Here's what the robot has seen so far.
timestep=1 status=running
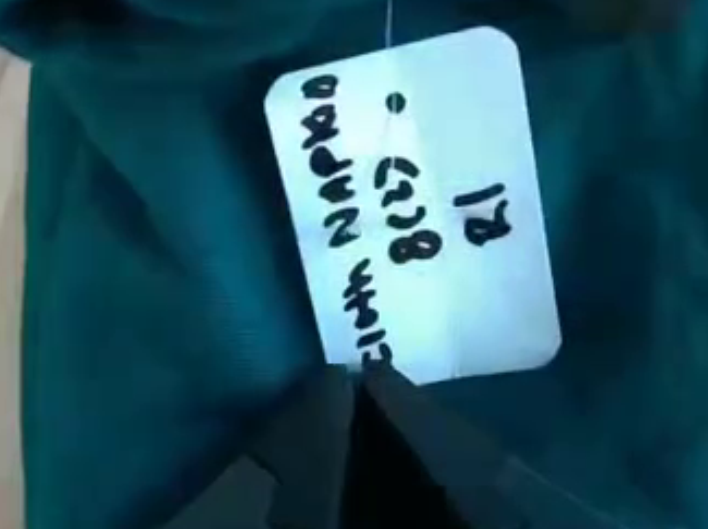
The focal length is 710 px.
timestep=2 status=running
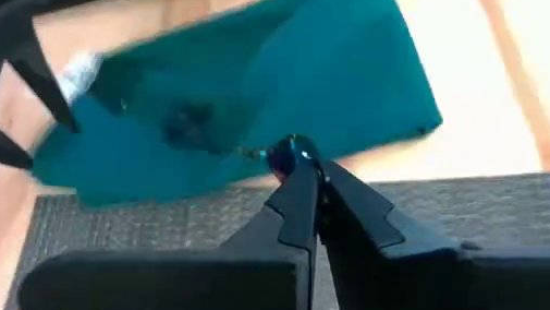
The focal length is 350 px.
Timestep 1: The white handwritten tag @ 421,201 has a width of 3.6 centimetres.
